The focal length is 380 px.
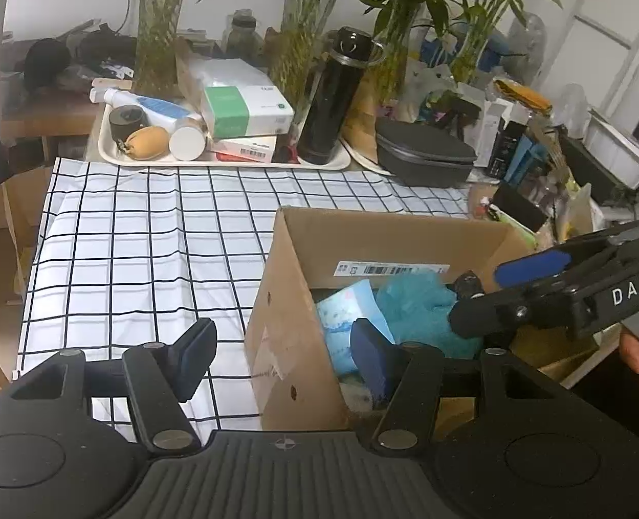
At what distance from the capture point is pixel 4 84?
0.584 meters

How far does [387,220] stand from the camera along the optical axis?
0.306 m

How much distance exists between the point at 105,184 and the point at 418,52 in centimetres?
119.7

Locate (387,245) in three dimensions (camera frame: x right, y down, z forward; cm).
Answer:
(5.8, -1.2, 32.2)

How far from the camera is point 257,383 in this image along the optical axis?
318 mm

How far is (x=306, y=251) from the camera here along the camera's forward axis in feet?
0.983

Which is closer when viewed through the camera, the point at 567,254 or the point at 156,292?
the point at 567,254

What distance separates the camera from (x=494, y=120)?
0.758 meters

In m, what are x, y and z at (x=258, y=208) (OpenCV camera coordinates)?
(-0.084, -0.070, 0.516)

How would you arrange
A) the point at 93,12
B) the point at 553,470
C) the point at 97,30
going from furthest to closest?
the point at 93,12 → the point at 97,30 → the point at 553,470

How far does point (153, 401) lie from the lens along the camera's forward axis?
0.067 meters

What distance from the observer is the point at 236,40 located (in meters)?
0.880

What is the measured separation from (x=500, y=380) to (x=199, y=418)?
280 millimetres

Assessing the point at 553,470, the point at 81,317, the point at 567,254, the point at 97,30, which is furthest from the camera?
the point at 97,30

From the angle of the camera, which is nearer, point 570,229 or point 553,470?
point 553,470

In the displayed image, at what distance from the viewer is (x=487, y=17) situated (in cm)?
70.5

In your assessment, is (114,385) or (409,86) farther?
(409,86)

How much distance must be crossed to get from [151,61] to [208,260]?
1.288ft

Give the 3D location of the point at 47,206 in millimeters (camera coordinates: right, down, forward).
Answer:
(-342, -64, 388)

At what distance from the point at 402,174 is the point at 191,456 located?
65.0 cm

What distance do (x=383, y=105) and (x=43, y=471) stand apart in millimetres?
833

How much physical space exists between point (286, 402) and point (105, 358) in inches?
7.13

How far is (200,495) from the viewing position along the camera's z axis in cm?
4.6
